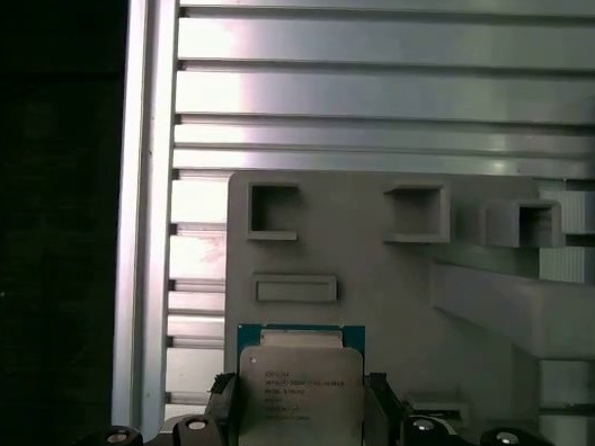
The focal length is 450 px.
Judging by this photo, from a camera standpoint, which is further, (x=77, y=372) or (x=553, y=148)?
(x=77, y=372)

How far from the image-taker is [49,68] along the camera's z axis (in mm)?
1122

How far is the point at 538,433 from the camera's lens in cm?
31.4

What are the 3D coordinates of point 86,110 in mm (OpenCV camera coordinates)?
(-548, -291, 1122)

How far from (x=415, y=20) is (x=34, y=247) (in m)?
1.125

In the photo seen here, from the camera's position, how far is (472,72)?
325mm

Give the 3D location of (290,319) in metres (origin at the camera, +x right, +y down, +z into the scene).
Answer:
(-0.005, 0.066, 0.309)

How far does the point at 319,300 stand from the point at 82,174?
3.327 feet

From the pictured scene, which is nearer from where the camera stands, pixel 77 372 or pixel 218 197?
pixel 218 197

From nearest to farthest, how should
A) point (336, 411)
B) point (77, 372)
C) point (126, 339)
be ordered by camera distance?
point (336, 411), point (126, 339), point (77, 372)

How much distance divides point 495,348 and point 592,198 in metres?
0.128

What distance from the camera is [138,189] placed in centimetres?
31.3

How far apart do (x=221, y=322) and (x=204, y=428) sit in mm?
209

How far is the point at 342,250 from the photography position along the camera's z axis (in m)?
0.312

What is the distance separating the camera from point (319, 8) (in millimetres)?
322

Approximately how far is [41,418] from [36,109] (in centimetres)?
79.8

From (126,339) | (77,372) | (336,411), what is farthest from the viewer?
(77,372)

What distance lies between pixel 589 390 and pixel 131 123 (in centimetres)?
37.6

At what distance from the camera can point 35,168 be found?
1.120m

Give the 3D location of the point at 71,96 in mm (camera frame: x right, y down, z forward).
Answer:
(-589, -330, 1122)

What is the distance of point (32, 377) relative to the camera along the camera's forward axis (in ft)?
3.638

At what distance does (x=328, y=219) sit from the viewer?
12.28 inches

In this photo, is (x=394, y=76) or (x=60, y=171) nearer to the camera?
(x=394, y=76)
